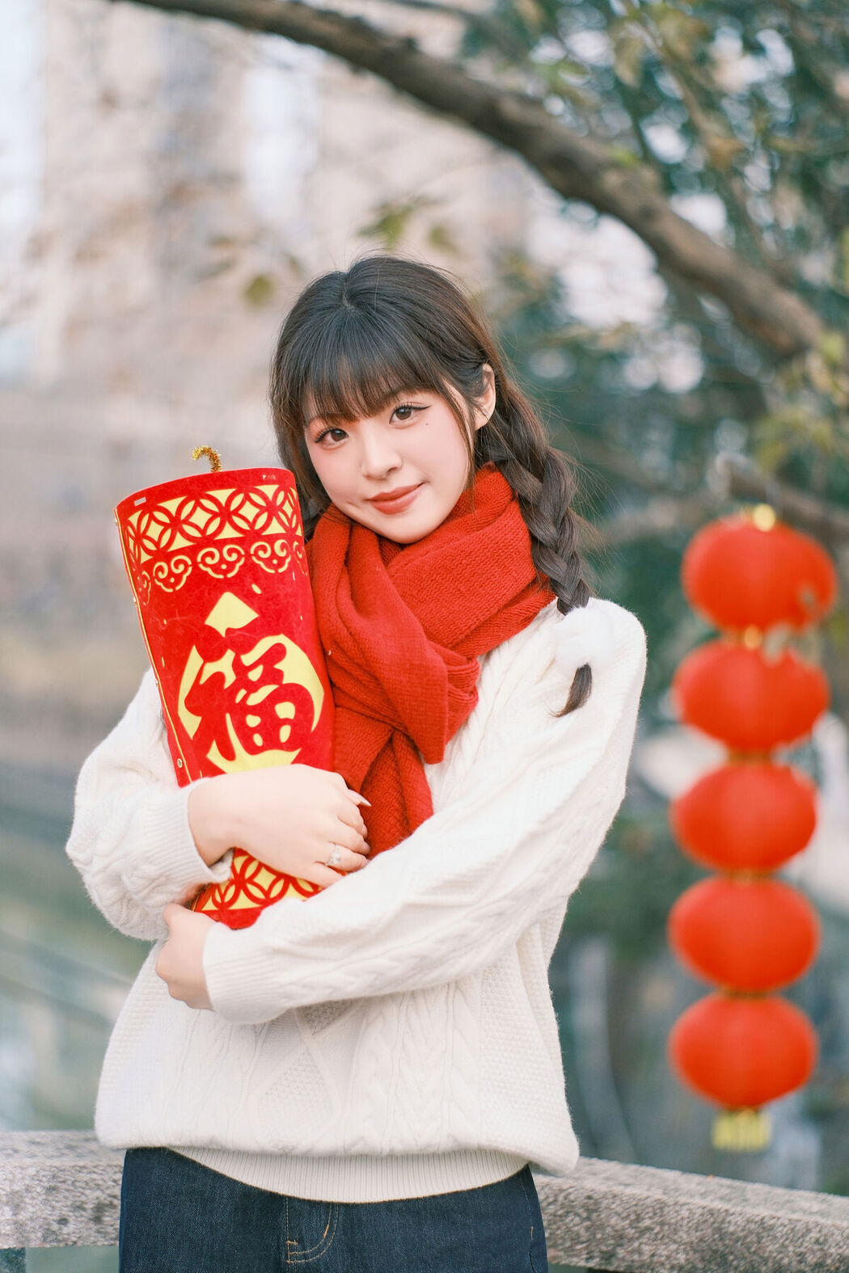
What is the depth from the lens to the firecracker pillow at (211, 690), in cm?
210.0
